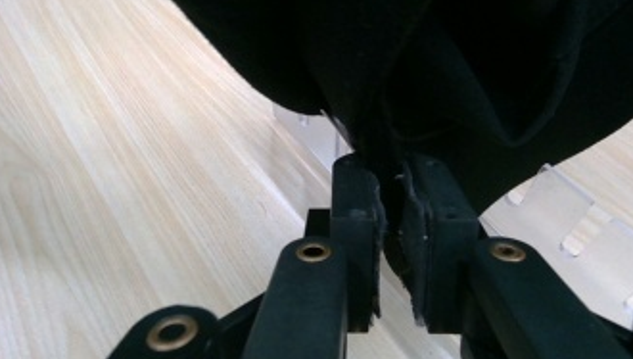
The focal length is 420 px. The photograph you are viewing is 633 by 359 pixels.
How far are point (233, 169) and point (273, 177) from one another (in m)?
0.027

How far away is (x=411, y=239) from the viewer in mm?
87

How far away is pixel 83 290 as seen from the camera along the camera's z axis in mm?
227

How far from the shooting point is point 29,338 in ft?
0.699

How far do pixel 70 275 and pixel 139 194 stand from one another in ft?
0.183

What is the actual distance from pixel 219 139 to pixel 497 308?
0.823 ft

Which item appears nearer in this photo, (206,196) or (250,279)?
(250,279)

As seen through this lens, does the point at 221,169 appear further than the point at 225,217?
Yes

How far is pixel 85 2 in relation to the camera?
37.3 cm

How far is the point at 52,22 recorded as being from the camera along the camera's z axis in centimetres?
35.4

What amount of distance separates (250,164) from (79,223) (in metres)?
0.102

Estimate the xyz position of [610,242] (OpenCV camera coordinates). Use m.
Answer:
(0.155, 0.033, 0.208)

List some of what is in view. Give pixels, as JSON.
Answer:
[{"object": "cloth", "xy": [422, 37]}]

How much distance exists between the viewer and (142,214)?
0.834 feet

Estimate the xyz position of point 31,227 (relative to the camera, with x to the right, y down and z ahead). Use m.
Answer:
(-0.159, 0.026, 0.246)

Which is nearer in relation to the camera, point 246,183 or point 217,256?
point 217,256

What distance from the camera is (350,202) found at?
0.084m

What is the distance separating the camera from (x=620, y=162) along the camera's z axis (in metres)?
0.300
